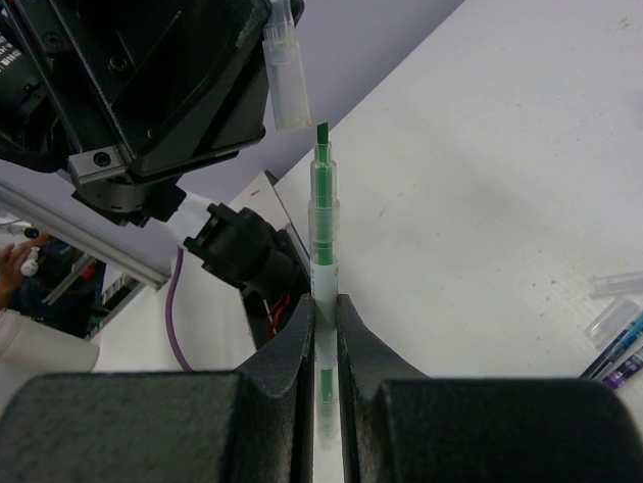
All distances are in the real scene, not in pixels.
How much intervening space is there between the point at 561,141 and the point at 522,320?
0.660 feet

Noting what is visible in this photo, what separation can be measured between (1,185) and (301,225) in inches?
18.59

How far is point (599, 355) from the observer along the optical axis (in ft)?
0.943

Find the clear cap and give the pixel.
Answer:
(286, 82)

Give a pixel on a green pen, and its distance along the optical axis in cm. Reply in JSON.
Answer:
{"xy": [322, 226], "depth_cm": 12.5}

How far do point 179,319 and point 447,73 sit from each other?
59.2cm

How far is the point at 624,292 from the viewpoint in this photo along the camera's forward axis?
0.993ft

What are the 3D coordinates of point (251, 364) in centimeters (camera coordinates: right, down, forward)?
(-1.5, 2.6, 8.5)

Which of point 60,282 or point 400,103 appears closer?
point 400,103

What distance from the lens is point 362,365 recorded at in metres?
0.082

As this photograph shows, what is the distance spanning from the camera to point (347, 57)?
0.703m

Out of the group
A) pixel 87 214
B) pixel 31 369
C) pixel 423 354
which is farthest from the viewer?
pixel 31 369

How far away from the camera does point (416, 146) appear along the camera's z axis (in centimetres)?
55.2

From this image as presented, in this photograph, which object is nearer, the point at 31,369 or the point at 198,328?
the point at 198,328

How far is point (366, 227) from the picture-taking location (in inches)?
20.81

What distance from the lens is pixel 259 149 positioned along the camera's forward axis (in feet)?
2.465

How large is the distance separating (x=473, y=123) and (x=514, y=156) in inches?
3.64

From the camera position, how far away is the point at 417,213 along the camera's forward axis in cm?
48.4

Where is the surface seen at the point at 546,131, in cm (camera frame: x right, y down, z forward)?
(24.5, -12.0, 42.9)
